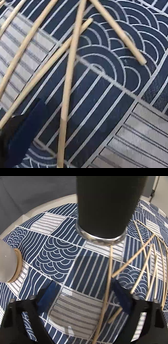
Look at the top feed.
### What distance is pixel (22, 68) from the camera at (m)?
Roughly 0.132 m from the viewpoint.

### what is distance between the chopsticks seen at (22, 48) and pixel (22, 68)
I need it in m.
Around 0.018 m.

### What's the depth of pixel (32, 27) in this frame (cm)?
Roughly 13.3 cm from the viewpoint.

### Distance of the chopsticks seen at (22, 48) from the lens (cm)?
About 13.3 cm from the camera.

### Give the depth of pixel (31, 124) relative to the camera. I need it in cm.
Roughly 9.7 cm from the viewpoint.

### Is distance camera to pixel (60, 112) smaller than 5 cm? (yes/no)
no

